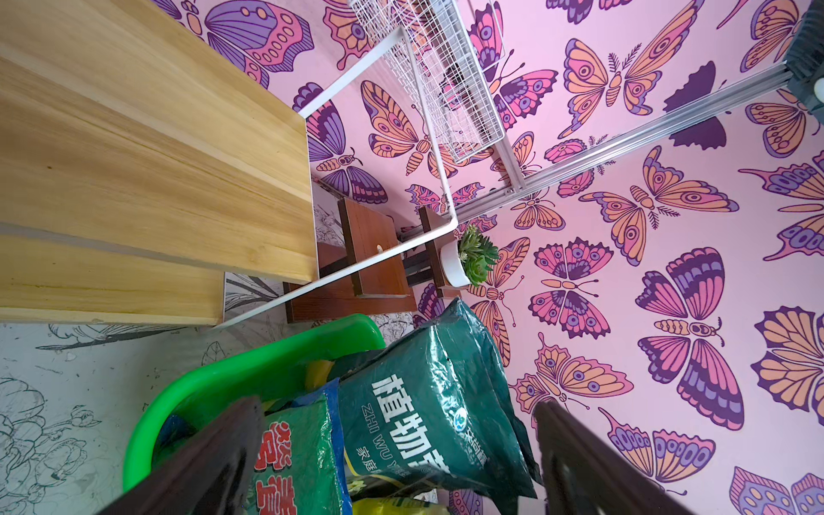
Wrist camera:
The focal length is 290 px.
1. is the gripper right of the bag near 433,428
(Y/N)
N
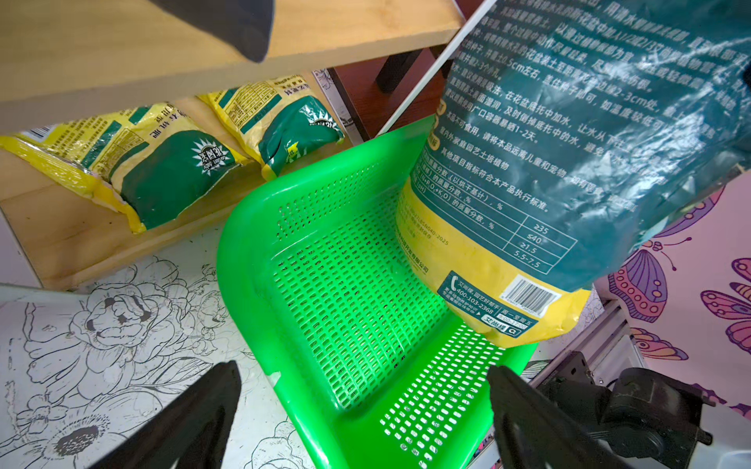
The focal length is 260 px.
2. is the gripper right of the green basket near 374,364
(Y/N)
N
